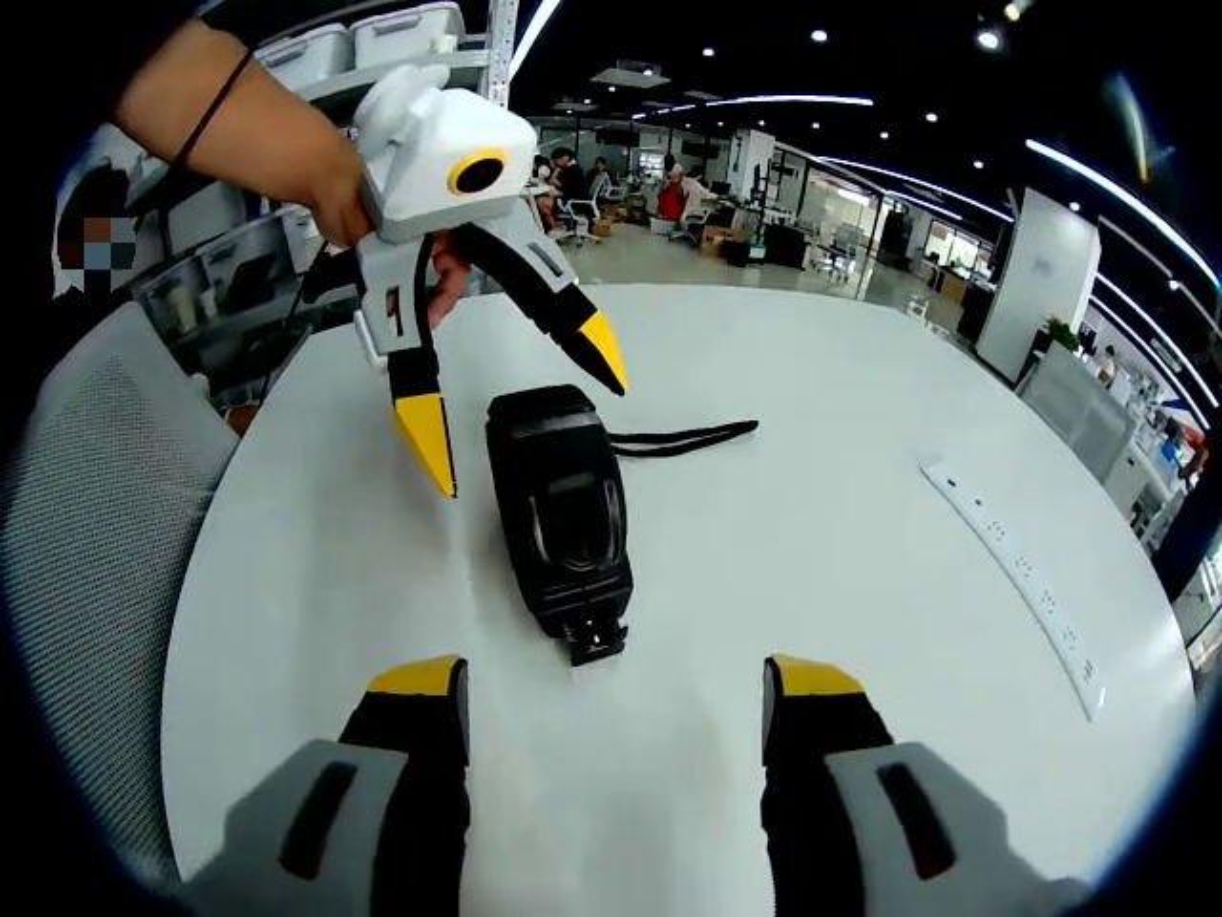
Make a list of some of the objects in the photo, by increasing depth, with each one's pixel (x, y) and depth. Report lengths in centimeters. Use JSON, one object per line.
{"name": "black handheld device", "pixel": [558, 482], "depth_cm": 13.3}
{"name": "white office chair", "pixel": [577, 218], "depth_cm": 366.0}
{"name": "cardboard box", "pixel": [713, 237], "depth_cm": 390.2}
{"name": "white office chair", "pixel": [690, 228], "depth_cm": 427.3}

